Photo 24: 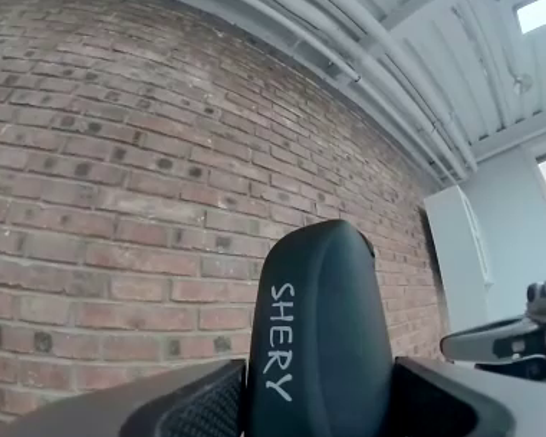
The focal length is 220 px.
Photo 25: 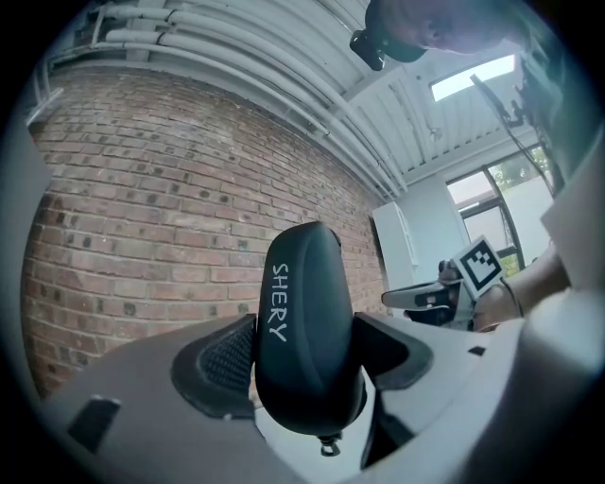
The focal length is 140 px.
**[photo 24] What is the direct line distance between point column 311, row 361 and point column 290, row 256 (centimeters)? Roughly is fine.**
5 cm

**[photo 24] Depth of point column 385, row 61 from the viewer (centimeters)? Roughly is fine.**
124 cm

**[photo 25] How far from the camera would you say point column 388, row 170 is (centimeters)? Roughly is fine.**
183 cm

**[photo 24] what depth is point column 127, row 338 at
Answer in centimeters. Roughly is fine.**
36 cm

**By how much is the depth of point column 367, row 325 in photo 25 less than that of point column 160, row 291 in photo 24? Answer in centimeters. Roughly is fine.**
34 cm

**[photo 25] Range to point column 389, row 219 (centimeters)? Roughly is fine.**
131 cm

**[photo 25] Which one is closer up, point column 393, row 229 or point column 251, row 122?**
point column 251, row 122

